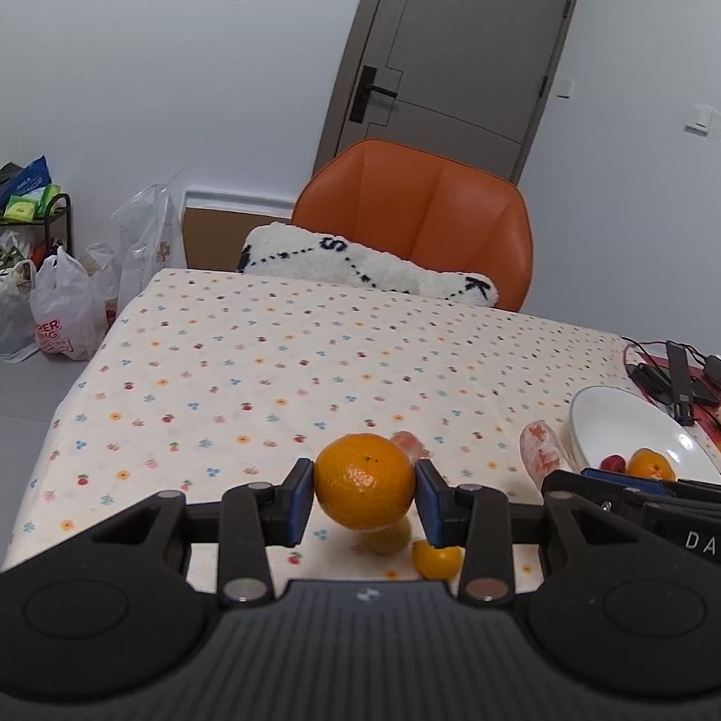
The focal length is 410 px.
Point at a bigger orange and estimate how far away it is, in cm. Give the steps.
Pixel: (364, 476)
Opposite edges: (364, 433), (364, 530)
Size in the image = 530 − 433 = 97 px
True size ≈ 3.6 cm
Depth = focal length × true size / size in the image = 410 × 3.6 / 97 = 15.2 cm
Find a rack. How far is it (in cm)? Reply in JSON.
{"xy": [55, 213], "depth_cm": 117.2}
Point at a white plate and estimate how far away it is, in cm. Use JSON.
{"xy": [610, 421], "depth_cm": 35.6}
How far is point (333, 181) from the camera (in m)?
0.755
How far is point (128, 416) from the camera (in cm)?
24.3
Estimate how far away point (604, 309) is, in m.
1.206
